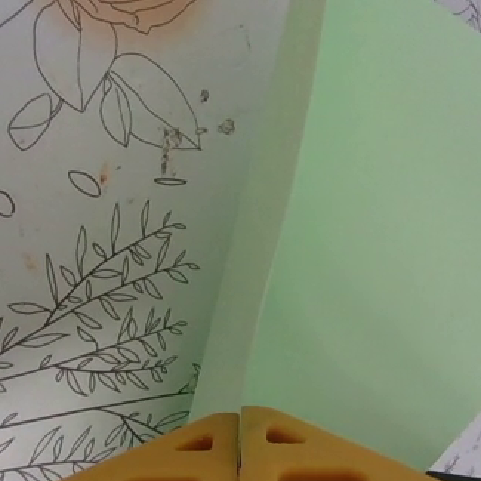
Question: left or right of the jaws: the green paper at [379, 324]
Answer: right

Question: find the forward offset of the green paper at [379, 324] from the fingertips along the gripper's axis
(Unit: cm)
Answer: 4.8 cm

